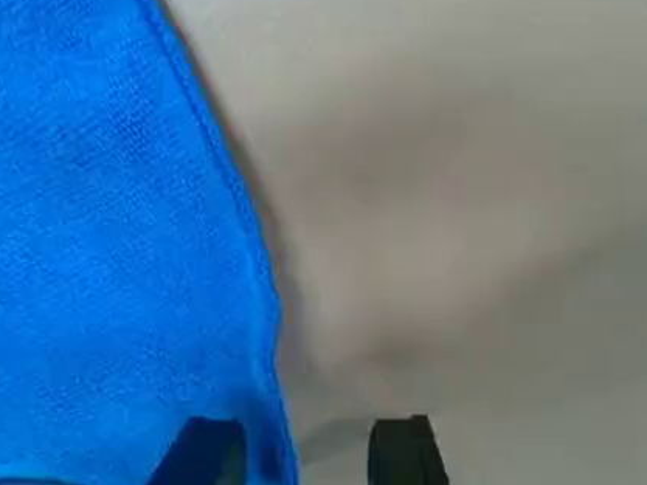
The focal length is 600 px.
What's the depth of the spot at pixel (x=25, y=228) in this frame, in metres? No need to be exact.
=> 0.17 metres
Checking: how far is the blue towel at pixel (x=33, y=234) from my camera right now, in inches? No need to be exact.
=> 7 inches
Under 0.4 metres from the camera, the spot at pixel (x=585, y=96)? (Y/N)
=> Y
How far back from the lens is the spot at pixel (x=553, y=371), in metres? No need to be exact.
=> 0.17 metres
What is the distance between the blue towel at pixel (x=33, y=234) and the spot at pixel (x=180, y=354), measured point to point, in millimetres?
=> 52 millimetres
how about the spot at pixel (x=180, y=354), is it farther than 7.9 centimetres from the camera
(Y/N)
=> Y
